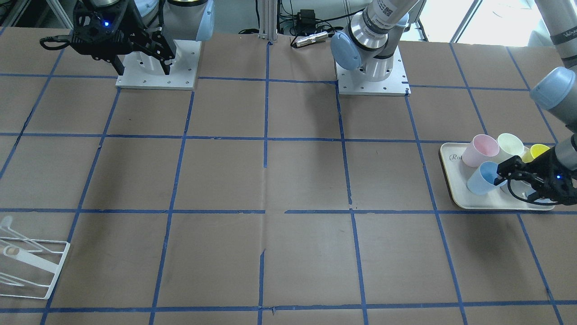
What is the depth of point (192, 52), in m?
1.124
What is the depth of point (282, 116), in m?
1.020
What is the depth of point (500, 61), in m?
1.199
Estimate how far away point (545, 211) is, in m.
0.890
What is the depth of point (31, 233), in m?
0.793
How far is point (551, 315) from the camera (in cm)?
75.6
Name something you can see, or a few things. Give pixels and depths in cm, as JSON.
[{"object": "white wire cup rack", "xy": [51, 254], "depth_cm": 77.0}, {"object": "silver metal cylinder connector", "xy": [320, 37], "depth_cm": 118.0}, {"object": "aluminium frame post", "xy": [267, 8], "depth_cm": 108.5}, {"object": "black power adapter", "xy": [307, 16], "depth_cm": 227.3}]
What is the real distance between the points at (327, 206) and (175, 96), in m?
0.618
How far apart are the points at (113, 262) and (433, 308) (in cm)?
78.1
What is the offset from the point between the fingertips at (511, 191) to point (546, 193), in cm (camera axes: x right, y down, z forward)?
3.3, 0.0, -6.9
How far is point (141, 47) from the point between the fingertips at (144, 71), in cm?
8.3
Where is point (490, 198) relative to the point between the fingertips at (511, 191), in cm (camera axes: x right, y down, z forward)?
0.7, 3.0, 9.6
